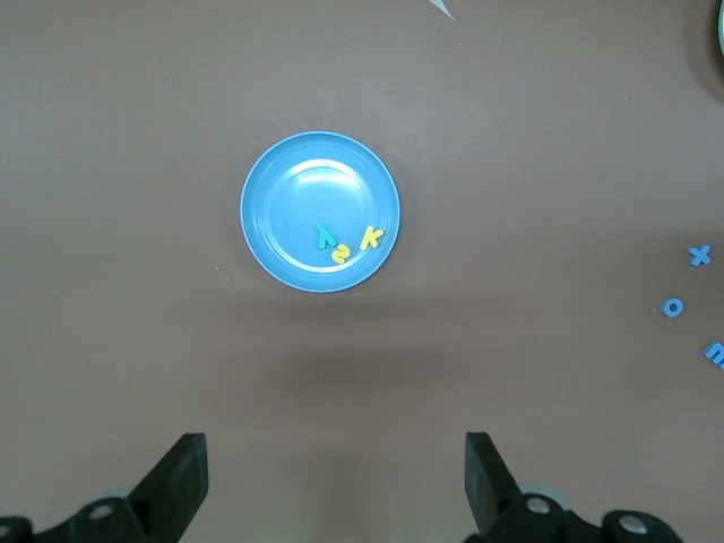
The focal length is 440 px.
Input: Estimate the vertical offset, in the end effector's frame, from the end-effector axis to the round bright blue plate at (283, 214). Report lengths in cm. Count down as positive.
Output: -10.6
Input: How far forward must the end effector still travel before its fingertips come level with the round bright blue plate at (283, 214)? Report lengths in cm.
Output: 40.8
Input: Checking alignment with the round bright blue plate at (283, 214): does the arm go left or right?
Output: left
